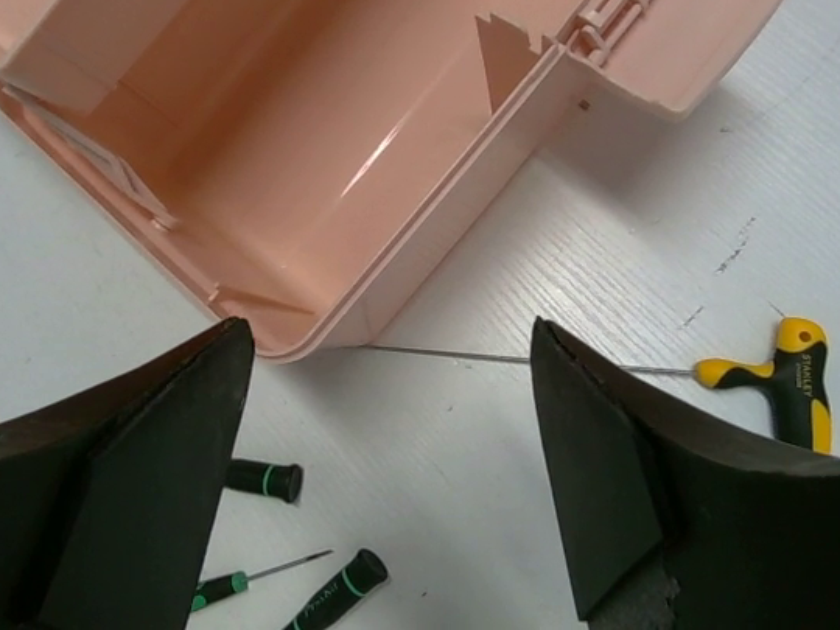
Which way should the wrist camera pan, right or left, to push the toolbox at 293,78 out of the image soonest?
Right
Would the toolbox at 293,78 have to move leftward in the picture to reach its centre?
No
